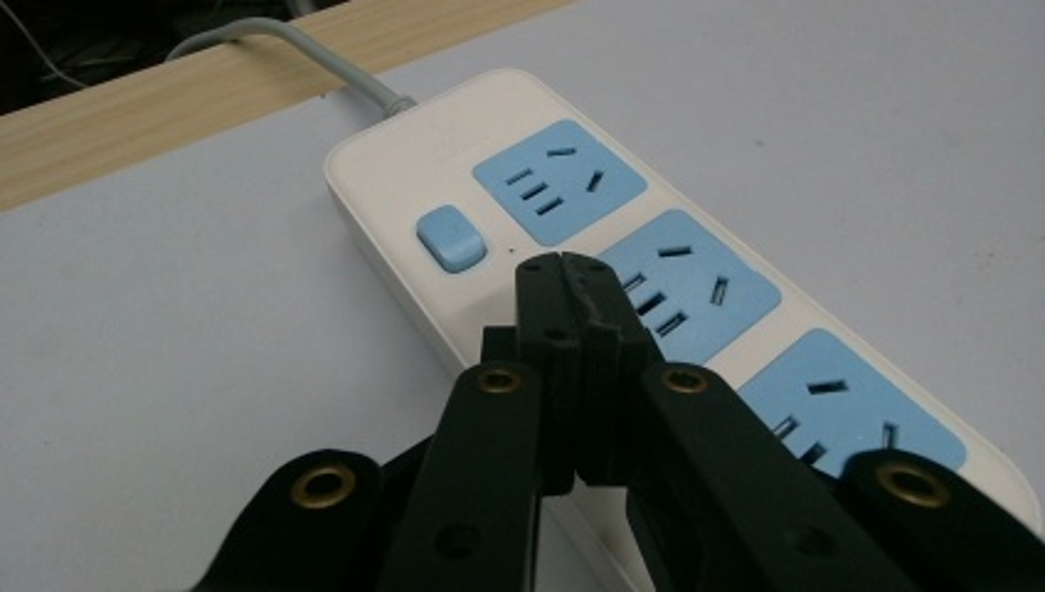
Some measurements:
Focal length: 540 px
Looking at the small blue switch, how wide is it? Answer: 0.012m.
Camera distance of the small blue switch? Answer: 0.126m.
Tell me how far into the scene the power strip sits, measured from the camera. Answer: 0.139m.
